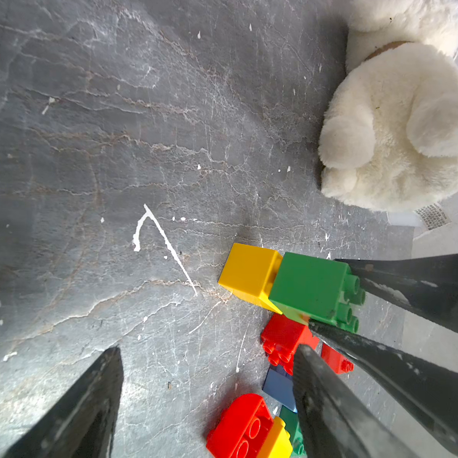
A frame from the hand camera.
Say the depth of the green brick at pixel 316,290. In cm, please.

Around 14.7 centimeters.

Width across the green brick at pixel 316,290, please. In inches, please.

I'd estimate 1.3 inches.

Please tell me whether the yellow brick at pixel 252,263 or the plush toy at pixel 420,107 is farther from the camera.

The plush toy is more distant.

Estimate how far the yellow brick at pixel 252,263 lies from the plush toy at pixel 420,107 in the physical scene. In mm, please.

I'd say 189 millimeters.

